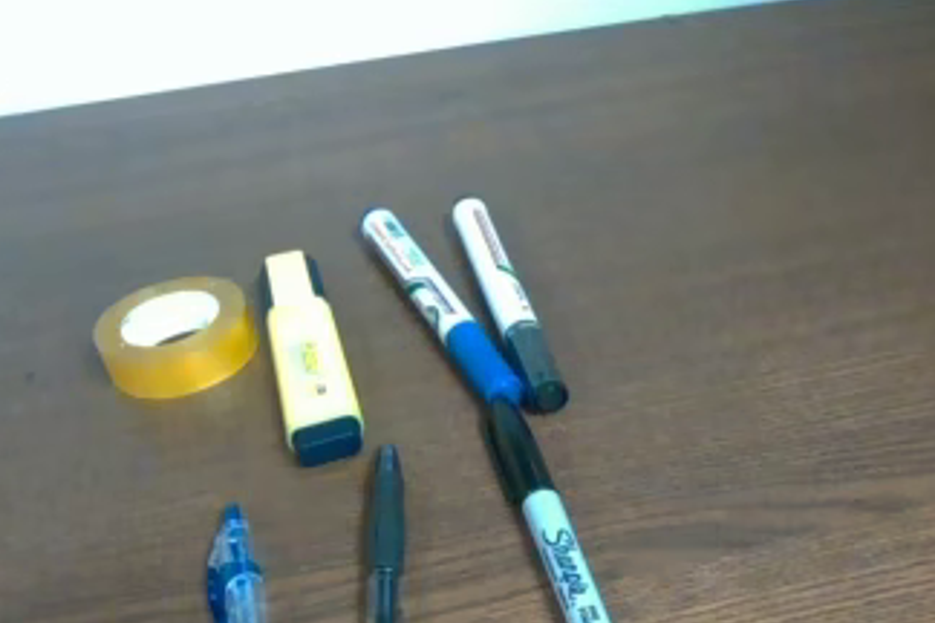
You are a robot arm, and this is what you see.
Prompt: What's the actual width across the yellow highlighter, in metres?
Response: 0.025 m

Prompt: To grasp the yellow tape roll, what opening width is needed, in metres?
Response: 0.053 m

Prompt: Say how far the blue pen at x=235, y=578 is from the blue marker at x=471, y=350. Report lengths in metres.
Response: 0.116 m

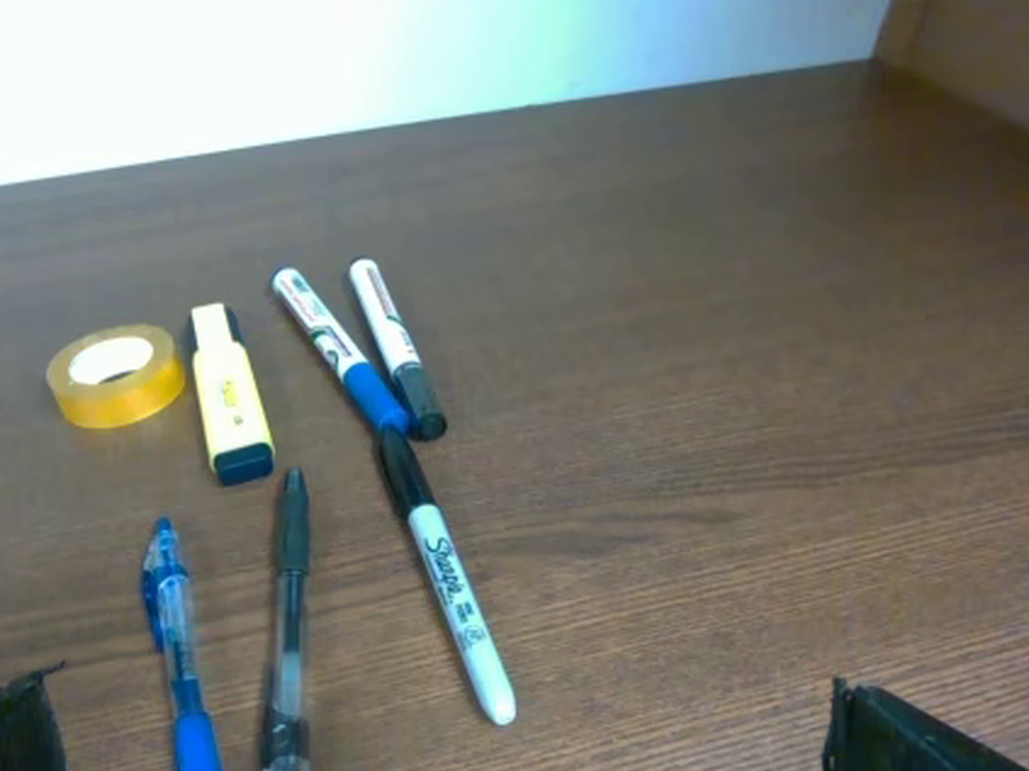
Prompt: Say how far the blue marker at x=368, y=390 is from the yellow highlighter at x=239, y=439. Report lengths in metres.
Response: 0.058 m

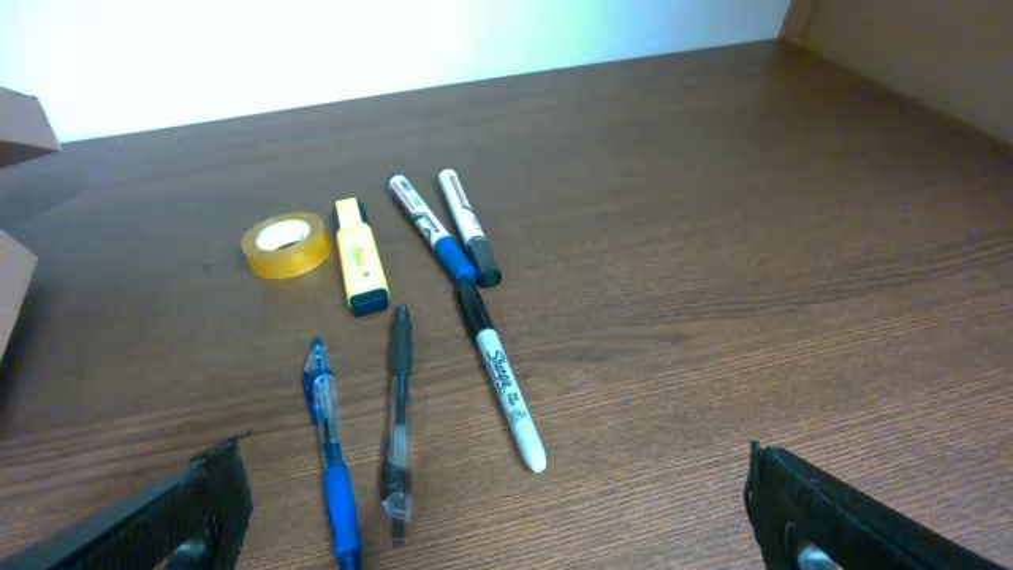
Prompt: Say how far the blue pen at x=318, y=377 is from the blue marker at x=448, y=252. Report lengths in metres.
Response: 0.116 m

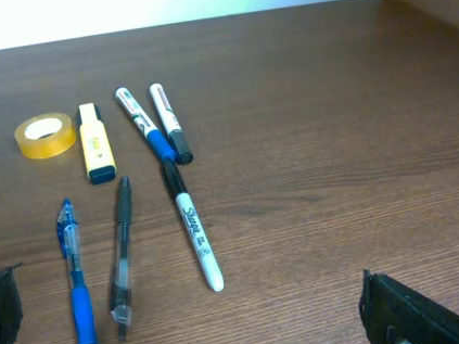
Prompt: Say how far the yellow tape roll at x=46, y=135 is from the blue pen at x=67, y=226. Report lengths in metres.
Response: 0.127 m

